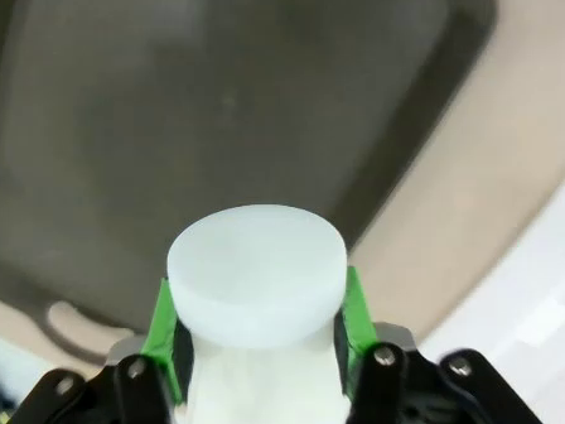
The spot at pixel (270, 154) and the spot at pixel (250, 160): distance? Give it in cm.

1.4 cm

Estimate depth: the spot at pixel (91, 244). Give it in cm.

33.7 cm

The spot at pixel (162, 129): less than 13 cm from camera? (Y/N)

N

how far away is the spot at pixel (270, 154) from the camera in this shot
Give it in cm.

29.4 cm

